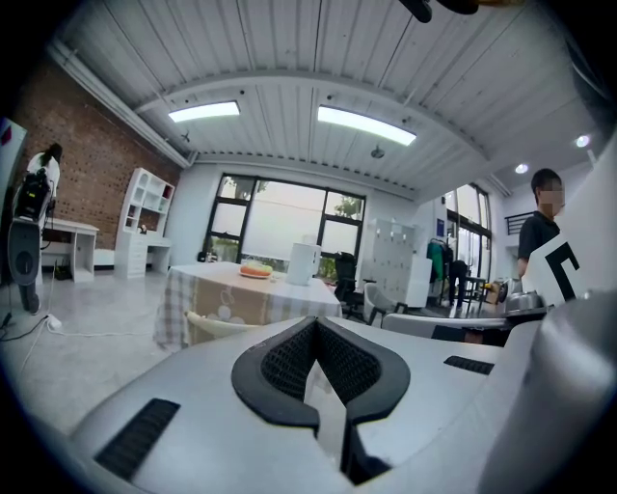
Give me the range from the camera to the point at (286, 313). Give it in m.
Around 0.539 metres.
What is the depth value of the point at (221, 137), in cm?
I'd estimate 217.2 centimetres.
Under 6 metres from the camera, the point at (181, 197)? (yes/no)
Yes.
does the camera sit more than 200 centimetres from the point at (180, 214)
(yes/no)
Yes.
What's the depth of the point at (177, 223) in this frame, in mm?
Roughly 2607 millimetres from the viewpoint.
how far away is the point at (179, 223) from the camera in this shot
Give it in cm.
I'd estimate 261.7 centimetres.
